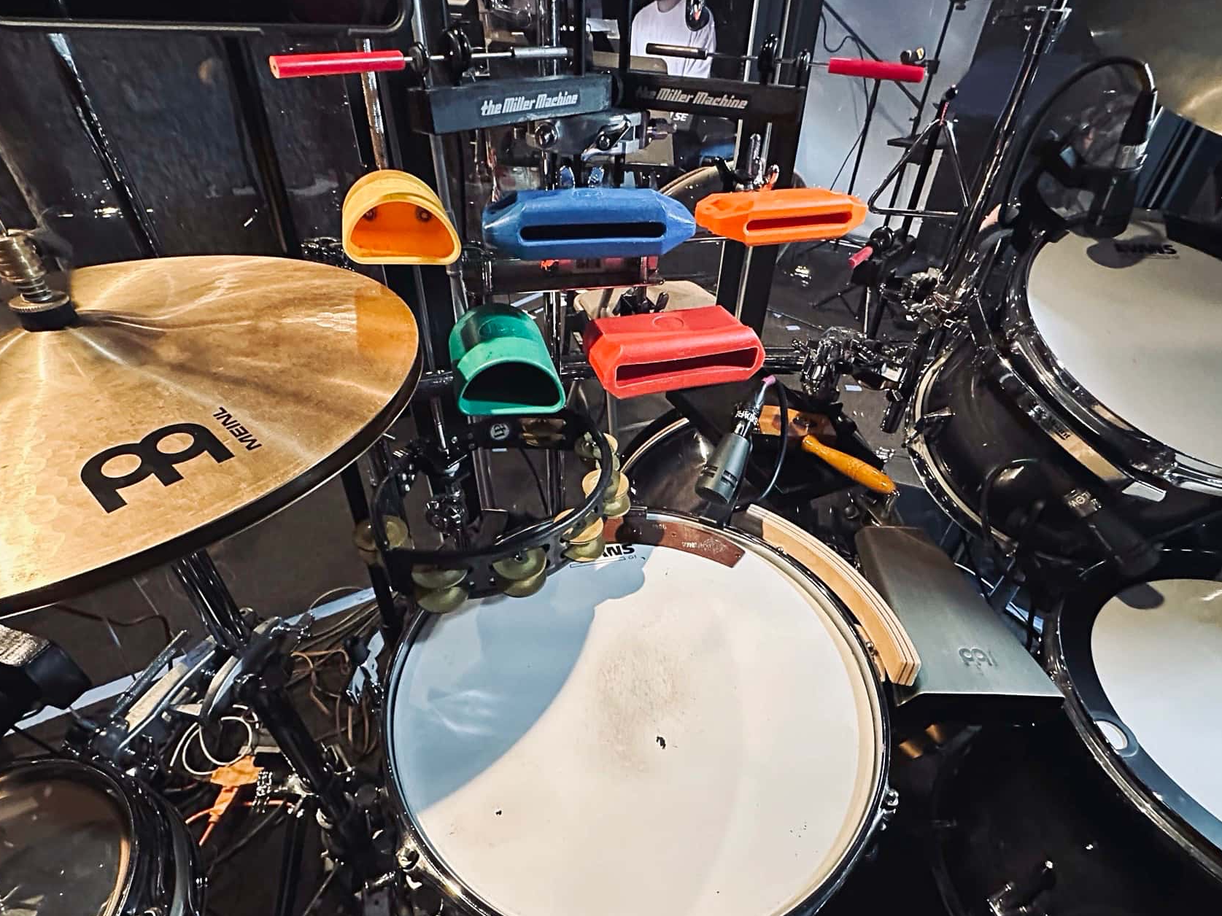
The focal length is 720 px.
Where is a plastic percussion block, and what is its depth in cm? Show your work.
Location: (586, 224)
Edge pixels: (483, 226), (695, 223)
Size in pixels = sqrt((695 - 483)^2 + (226 - 223)^2) = 212 px
Physical size: about 17.4 cm
Depth = focal length * physical size / size in pixels = 720 * 17.4 / 212 = 59.1 cm
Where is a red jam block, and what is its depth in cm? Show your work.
Location: (672, 350)
Edge pixels: (588, 354), (762, 347)
Size in pixels = sqrt((762 - 588)^2 + (354 - 347)^2) = 174 px
Physical size: about 16.5 cm
Depth = focal length * physical size / size in pixels = 720 * 16.5 / 174 = 68.3 cm
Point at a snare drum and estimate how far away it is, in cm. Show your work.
Location: (640, 758)
Edge pixels: (398, 843), (873, 677)
Size in pixels = sqrt((873 - 398)^2 + (843 - 677)^2) = 503 px
Physical size: about 39.0 cm
Depth = focal length * physical size / size in pixels = 720 * 39.0 / 503 = 55.8 cm
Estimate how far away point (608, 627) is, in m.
0.649
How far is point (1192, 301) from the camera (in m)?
0.887
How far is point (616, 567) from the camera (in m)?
0.702
